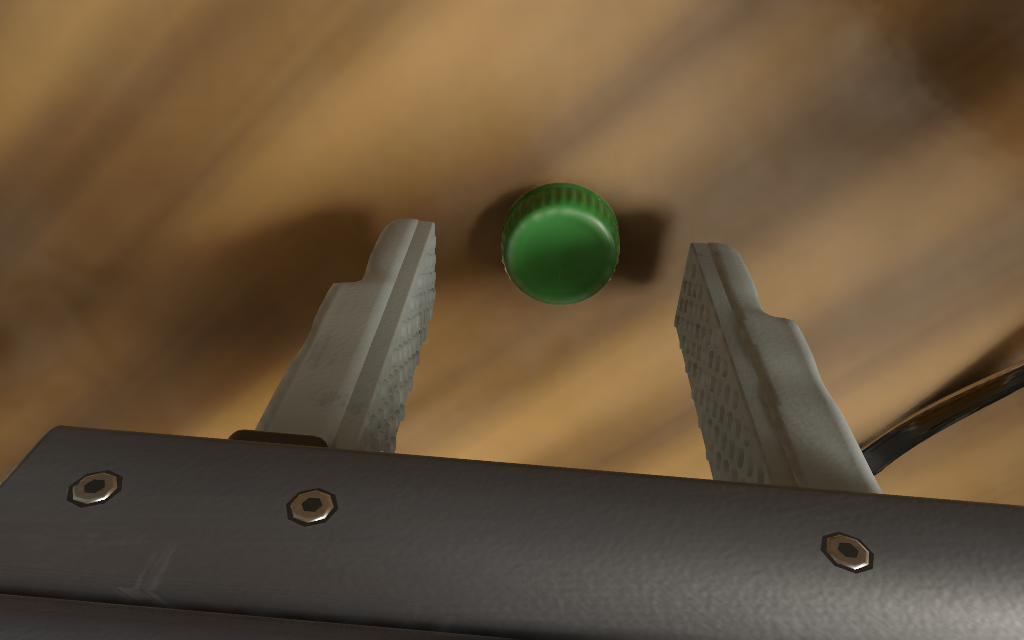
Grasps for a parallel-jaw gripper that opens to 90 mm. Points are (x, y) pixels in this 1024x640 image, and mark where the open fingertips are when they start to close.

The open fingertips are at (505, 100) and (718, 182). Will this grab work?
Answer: No

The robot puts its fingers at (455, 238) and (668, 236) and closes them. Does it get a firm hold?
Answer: Yes

